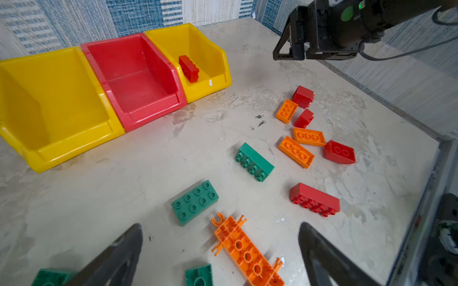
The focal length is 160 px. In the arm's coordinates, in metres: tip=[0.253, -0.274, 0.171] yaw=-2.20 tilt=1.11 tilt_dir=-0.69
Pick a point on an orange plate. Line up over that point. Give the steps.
Orange plate: at (310, 137)
Where the gripper would land: (204, 250)
Offset right in the image ≈ 0.217 m
Offset up in the image ≈ 0.186 m
Image right, in the arm's axes = (cos(yaw), sin(yaw)) = (cos(-2.20), sin(-2.20)) = (-0.589, -0.808)
Image up, in the arm's axes = (-sin(yaw), cos(yaw)) = (0.808, -0.589)
Move = offset right × image right + offset up × image up = 0.217 × (-0.589, -0.808) + 0.186 × (0.808, -0.589) = (0.022, -0.285) m
New position = tip + move = (0.253, -0.274) + (0.022, -0.285) = (0.275, -0.559) m
Length of the move = √(0.022² + (-0.285)²) = 0.286 m
Lined up before moving (within 0.02 m)? 0.286 ≥ 0.02, so no
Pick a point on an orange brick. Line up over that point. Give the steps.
Orange brick: at (299, 154)
Where the gripper would land: (204, 250)
Offset right in the image ≈ 0.180 m
Offset up in the image ≈ 0.146 m
Image right, in the arm's axes = (cos(yaw), sin(yaw)) = (cos(-2.20), sin(-2.20)) = (-0.589, -0.808)
Image up, in the arm's axes = (-sin(yaw), cos(yaw)) = (0.808, -0.589)
Move = offset right × image right + offset up × image up = 0.180 × (-0.589, -0.808) + 0.146 × (0.808, -0.589) = (0.012, -0.231) m
New position = tip + move = (0.253, -0.274) + (0.012, -0.231) = (0.265, -0.505) m
Length of the move = √(0.012² + (-0.231)²) = 0.231 m
Lined up before moving (within 0.02 m)? 0.231 ≥ 0.02, so no
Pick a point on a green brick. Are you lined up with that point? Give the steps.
Green brick: at (202, 197)
Where the gripper would land: (204, 250)
Offset right in the image ≈ -0.006 m
Offset up in the image ≈ 0.060 m
Image right, in the arm's axes = (cos(yaw), sin(yaw)) = (cos(-2.20), sin(-2.20)) = (-0.589, -0.808)
Image up, in the arm's axes = (-sin(yaw), cos(yaw)) = (0.808, -0.589)
Move = offset right × image right + offset up × image up = -0.006 × (-0.589, -0.808) + 0.060 × (0.808, -0.589) = (0.052, -0.030) m
New position = tip + move = (0.253, -0.274) + (0.052, -0.030) = (0.305, -0.304) m
Length of the move = √(0.052² + (-0.030)²) = 0.060 m
Lined up (within 0.02 m)? 0.060 ≥ 0.02, so no
